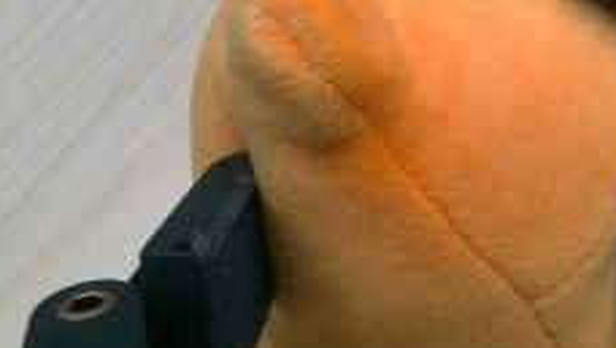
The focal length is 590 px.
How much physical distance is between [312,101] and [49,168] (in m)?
0.187

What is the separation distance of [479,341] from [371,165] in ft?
0.091

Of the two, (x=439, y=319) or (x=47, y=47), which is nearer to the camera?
(x=439, y=319)

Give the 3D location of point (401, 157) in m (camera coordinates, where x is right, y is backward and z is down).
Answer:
(0.012, -0.074, -0.002)

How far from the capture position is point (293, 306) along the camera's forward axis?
88 millimetres

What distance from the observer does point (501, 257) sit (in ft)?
0.241

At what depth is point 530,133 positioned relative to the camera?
74 mm

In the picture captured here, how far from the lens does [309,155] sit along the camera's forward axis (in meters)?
0.078

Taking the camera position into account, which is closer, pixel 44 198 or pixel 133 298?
pixel 133 298

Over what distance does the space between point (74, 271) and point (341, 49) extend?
0.162 meters

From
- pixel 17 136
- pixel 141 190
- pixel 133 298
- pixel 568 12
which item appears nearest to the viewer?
pixel 133 298

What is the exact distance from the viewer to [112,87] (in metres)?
0.254

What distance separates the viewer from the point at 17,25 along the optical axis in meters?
0.290

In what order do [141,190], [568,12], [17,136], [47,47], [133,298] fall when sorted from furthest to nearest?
[47,47] > [17,136] > [141,190] > [568,12] > [133,298]

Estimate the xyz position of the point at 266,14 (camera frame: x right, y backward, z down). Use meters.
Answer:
(-0.005, -0.075, -0.020)

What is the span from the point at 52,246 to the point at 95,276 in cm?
2.1

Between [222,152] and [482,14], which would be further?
[222,152]

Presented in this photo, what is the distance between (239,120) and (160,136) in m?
0.155

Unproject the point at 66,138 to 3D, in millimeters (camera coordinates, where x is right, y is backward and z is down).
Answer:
(-92, -241, -14)

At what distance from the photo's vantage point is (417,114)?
7.3cm

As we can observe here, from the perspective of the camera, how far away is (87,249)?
0.209 m

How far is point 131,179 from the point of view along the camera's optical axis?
0.224 metres
